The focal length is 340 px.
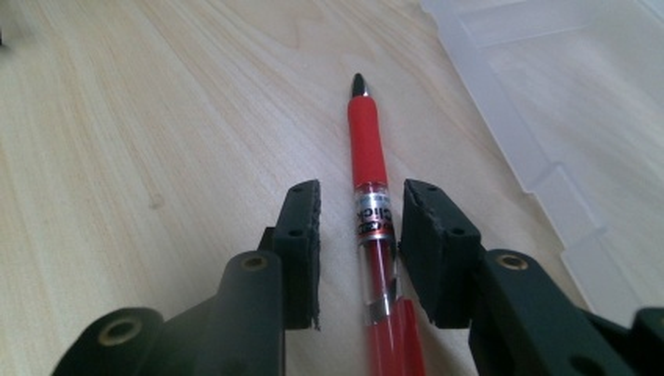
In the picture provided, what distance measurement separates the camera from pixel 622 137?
0.415 feet

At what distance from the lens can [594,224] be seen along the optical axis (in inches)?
4.37

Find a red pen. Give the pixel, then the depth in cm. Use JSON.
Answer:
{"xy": [368, 179], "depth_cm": 11.4}

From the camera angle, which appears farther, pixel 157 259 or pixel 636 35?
pixel 636 35

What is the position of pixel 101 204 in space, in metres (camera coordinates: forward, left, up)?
(0.126, 0.086, -0.006)

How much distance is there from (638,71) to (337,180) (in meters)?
0.136

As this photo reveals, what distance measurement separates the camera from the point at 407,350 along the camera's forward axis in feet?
0.273

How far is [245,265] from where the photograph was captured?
68 millimetres

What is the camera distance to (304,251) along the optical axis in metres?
0.070

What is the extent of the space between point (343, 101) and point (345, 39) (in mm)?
39

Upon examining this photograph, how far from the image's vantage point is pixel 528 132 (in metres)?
0.130

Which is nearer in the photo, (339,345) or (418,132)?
(339,345)

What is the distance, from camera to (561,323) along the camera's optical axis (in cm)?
5.2

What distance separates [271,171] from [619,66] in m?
0.153

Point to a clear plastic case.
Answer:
(550, 94)

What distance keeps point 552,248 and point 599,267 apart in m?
0.014

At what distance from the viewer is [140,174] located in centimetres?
13.1

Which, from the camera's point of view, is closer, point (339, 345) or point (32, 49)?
point (339, 345)

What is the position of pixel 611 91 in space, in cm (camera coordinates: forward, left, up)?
(13.8, -11.4, 3.9)
